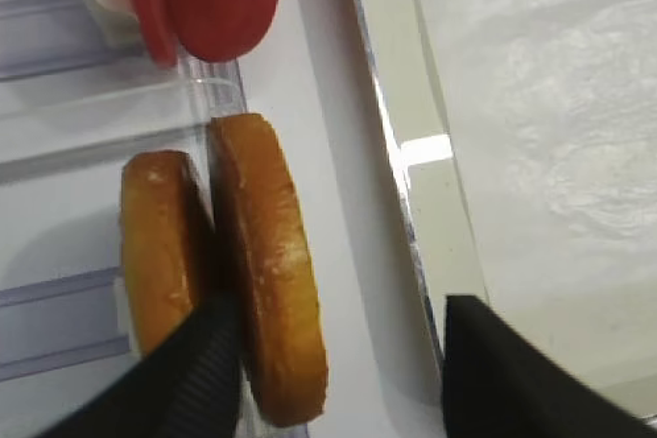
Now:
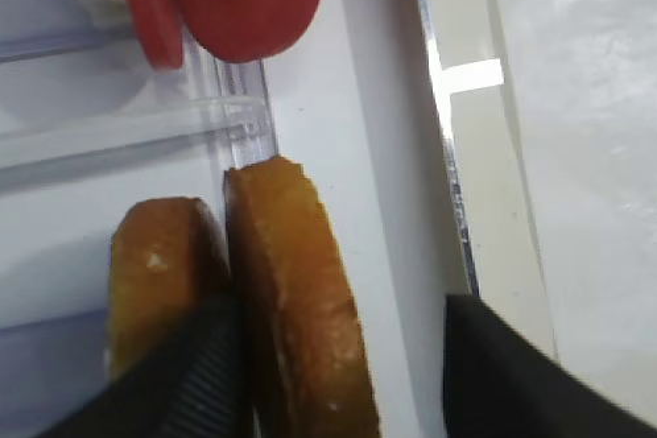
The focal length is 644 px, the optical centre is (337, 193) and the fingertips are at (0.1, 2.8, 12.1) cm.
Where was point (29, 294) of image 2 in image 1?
[48, 259]
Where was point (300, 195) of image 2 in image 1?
[258, 125]
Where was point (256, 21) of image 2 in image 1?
[229, 27]
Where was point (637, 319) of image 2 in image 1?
[553, 268]
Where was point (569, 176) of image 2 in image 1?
[490, 152]
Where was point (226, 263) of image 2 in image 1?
[209, 209]
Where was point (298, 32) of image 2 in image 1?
[262, 33]
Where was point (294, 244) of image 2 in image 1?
[254, 150]
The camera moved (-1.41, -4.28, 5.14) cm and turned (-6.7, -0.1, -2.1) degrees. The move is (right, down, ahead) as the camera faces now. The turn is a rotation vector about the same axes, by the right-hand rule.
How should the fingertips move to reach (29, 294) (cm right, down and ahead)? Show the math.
Match in image 1: (48, 259)
Lens distortion: small
Without the rotation = (48, 259) rotated by (6.7, 0.1, 2.1) degrees = (50, 173)
Disparity in y = 173 - 294 = -121 px
Pixels from centre = 173 - 193 = -20 px
Depth = (focal length · move down - pixels from centre · move ahead) / disparity = (644 · (-4.28) - (-20) · 5.14) / (-121) = (-2756.32 - (-102.8)) / (-121) = -2653.52 / (-121) = 21.9 cm
Right of the camera = (x - centre x) · depth / focal length = (29 - 337) · 21.9 / 644 = -10.5 cm
Down from the camera = (y - centre y) · depth / focal length = (294 - 193) · 21.9 / 644 = 3.4 cm
Offset = (right, down, depth) - fingertips = (-10.5, 3.4, 21.9) - (0.1, 2.8, 12.1) = (-10.6, 0.6, 9.8) cm
Would closing now pinch that exact spot? no
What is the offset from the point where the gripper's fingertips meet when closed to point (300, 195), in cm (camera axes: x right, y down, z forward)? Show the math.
Match in image 1: (258, 125)
Lens distortion: small
Without the rotation = (258, 125) rotated by (6.7, 0.1, 2.1) degrees = (262, 45)
Disparity in y = 45 - 195 = -150 px
Pixels from centre = 45 - 193 = -148 px
Depth = (focal length · move down - pixels from centre · move ahead) / disparity = (644 · (-4.28) - (-148) · 5.14) / (-150) = (-2756.32 - (-760.72)) / (-150) = -1995.6 / (-150) = 13.3 cm
Right of the camera = (x - centre x) · depth / focal length = (300 - 337) · 13.3 / 644 = -0.8 cm
Down from the camera = (y - centre y) · depth / focal length = (195 - 193) · 13.3 / 644 = 0.0 cm
Offset = (right, down, depth) - fingertips = (-0.8, 0.0, 13.3) - (0.1, 2.8, 12.1) = (-0.9, -2.8, 1.2) cm
Would closing now pinch that exact spot? no
